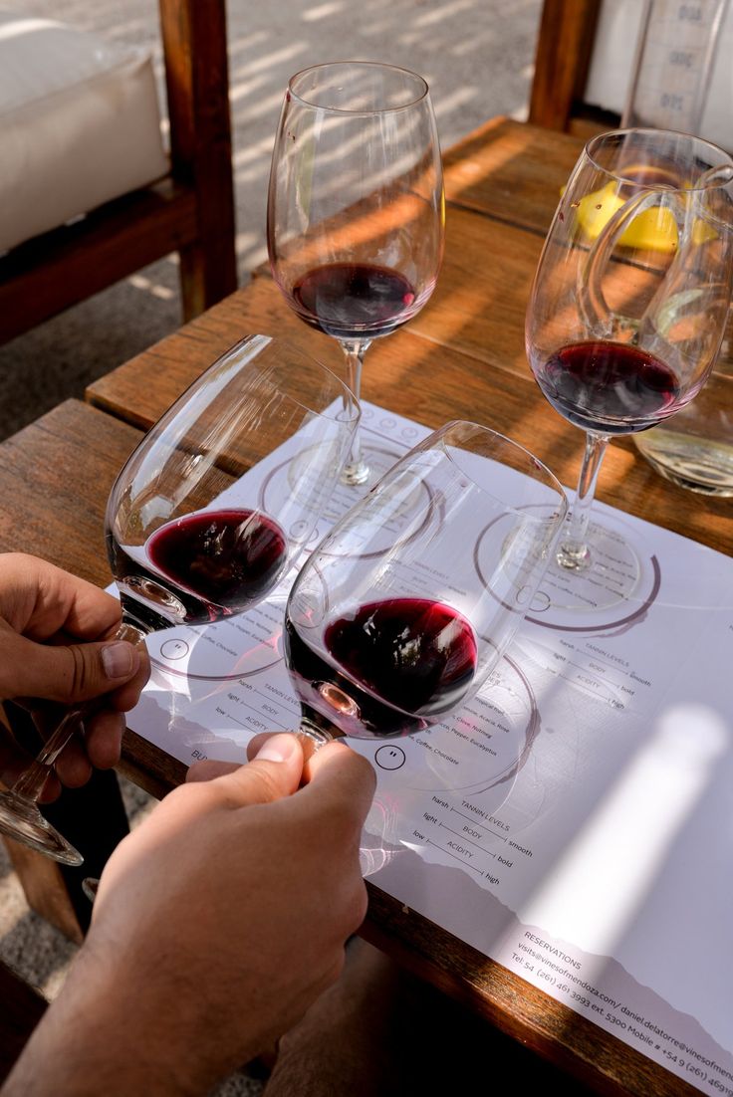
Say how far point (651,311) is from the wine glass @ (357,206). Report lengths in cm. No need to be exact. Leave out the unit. 14
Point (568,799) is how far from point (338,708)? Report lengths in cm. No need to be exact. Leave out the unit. 10
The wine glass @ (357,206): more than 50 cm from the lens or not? yep
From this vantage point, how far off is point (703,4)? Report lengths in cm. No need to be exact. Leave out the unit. 95
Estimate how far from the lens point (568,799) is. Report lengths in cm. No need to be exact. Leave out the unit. 60
